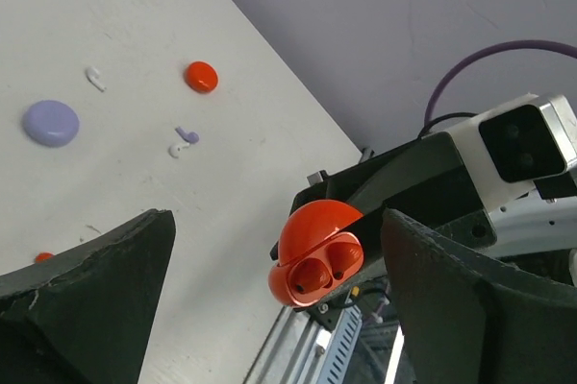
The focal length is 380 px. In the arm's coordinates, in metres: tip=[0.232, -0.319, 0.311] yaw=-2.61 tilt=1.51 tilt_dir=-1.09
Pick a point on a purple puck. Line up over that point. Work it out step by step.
Purple puck: at (50, 123)
Where the gripper would land: (80, 333)
Gap right in the picture ≈ -0.091 m
Gap up in the picture ≈ 0.185 m
Picture right, in the arm's axes = (cos(yaw), sin(yaw)) = (cos(-2.61), sin(-2.61)) = (-0.862, -0.507)
Picture up, in the arm's axes = (-sin(yaw), cos(yaw)) = (0.507, -0.862)
Move = gap right * picture right + gap up * picture up = -0.091 * (-0.862, -0.507) + 0.185 * (0.507, -0.862) = (0.172, -0.113) m
New position = tip + move = (0.232, -0.319) + (0.172, -0.113) = (0.404, -0.432) m
Length of the move = sqrt(0.172^2 + (-0.113)^2) = 0.206 m
Lined up before moving (within 0.02 m)? 0.206 >= 0.02, so no
